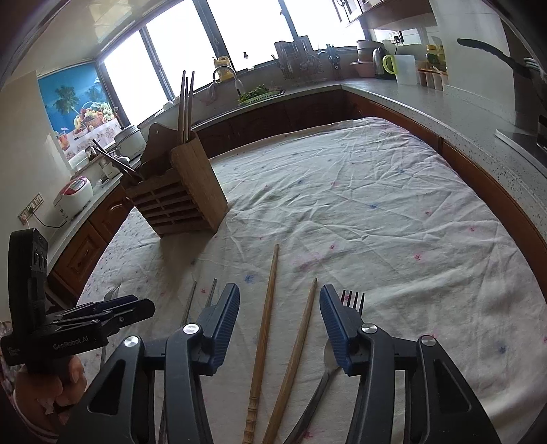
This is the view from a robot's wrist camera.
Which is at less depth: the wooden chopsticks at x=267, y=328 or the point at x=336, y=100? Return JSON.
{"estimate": "wooden chopsticks at x=267, y=328"}
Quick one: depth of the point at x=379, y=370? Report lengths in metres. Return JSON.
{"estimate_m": 0.054}
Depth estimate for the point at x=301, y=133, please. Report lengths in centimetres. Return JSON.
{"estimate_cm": 49.7}
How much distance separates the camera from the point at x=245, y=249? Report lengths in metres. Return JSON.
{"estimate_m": 0.259}
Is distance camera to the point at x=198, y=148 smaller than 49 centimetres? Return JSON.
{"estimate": true}
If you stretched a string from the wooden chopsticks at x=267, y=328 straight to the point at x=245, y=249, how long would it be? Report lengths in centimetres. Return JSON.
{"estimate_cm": 11.1}
